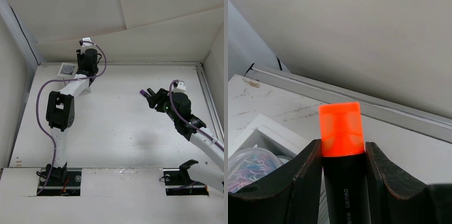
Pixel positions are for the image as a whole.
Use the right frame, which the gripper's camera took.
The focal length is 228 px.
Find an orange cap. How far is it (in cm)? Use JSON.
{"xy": [339, 129], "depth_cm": 13.1}
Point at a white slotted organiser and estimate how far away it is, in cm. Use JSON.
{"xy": [254, 130], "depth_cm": 23.4}
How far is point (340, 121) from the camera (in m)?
0.13
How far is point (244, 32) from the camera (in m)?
0.55
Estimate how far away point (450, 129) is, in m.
0.35
